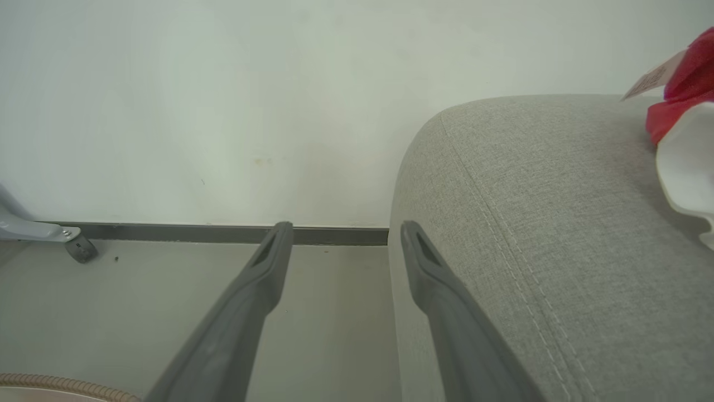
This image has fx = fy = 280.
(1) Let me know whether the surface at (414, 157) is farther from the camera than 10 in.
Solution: Yes
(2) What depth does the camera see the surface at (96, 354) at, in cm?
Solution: Approximately 42 cm.
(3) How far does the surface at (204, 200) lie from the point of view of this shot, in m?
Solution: 0.54 m from the camera.
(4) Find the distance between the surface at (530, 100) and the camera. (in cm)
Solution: It's 29 cm away.
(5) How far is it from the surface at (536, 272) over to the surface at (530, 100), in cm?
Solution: That's roughly 23 cm.
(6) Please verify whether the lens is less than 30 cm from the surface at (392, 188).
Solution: No
